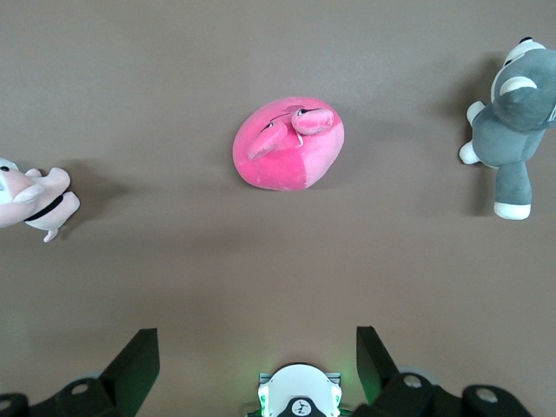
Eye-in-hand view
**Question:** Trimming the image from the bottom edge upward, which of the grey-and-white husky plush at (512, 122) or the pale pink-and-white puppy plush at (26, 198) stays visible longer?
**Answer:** the grey-and-white husky plush

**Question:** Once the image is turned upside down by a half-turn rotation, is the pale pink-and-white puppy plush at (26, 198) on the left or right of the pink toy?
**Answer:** right

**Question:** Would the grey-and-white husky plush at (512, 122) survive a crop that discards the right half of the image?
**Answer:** no

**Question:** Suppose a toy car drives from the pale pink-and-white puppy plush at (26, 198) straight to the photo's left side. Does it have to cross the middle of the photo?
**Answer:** no

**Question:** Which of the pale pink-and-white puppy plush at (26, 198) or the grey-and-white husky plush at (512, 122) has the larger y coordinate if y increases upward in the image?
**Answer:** the grey-and-white husky plush

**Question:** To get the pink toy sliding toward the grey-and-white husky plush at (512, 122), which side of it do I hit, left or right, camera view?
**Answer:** left

